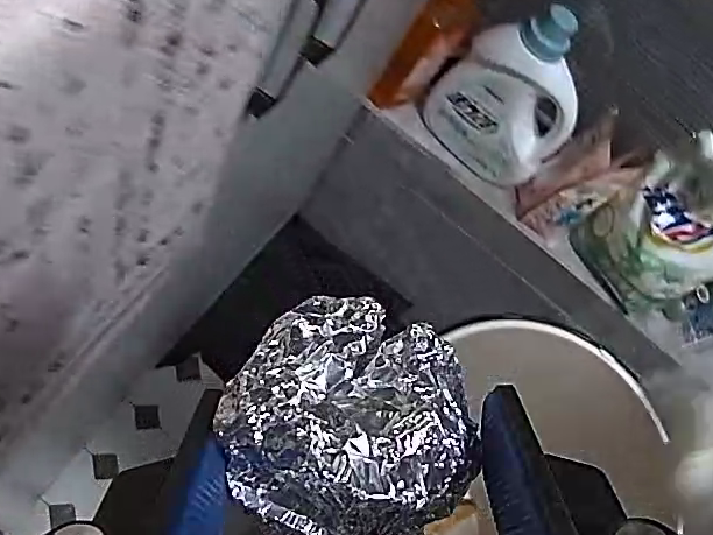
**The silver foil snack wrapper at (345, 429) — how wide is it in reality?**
4.5 centimetres

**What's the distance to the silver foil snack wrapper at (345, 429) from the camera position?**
11.6 centimetres

